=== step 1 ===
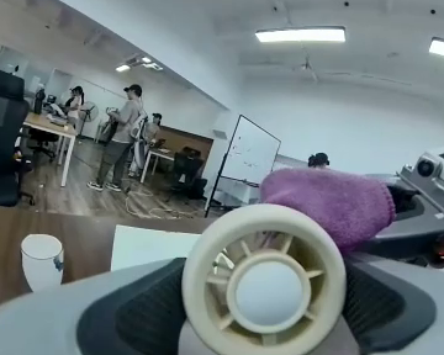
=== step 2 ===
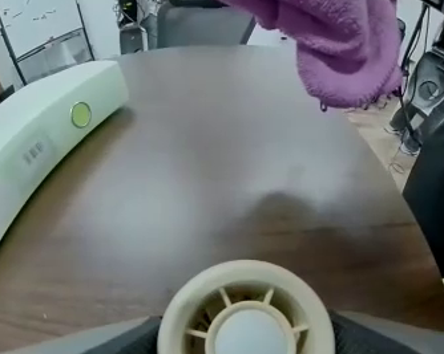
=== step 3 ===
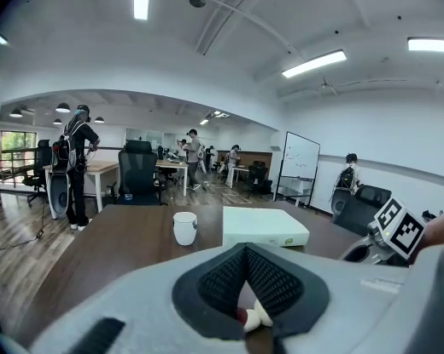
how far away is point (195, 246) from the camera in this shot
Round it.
approximately 40cm

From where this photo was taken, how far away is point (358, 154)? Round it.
approximately 180cm

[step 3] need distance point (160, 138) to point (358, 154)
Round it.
approximately 630cm

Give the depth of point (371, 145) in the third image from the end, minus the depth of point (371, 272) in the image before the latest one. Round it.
225cm

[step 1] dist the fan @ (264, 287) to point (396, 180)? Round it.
approximately 19cm

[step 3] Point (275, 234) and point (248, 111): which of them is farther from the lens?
point (248, 111)

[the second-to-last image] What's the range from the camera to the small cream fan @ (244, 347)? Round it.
approximately 5cm

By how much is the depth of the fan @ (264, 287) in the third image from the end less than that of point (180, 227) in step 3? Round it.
31cm

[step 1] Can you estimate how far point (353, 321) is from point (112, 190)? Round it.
approximately 344cm

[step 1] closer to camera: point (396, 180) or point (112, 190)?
point (396, 180)

